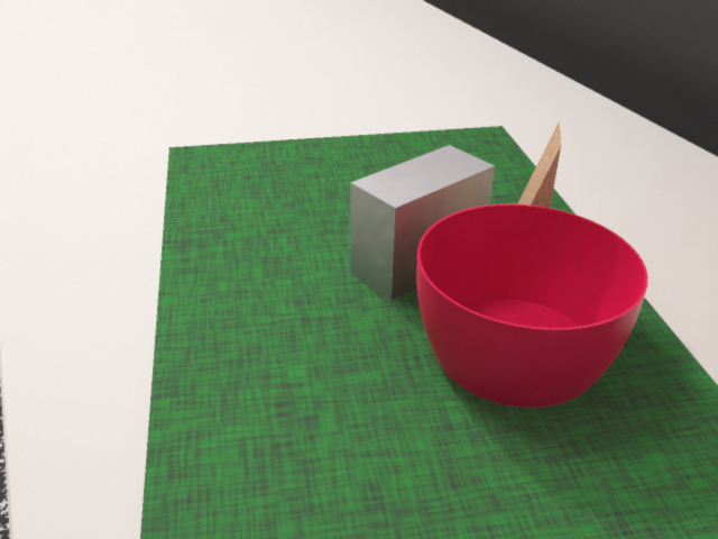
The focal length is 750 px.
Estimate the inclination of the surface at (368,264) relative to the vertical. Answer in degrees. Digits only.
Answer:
0
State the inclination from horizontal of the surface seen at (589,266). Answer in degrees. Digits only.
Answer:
81
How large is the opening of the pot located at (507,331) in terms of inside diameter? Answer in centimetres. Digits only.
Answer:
15.0
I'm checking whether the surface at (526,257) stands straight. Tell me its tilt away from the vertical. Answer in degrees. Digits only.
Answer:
12
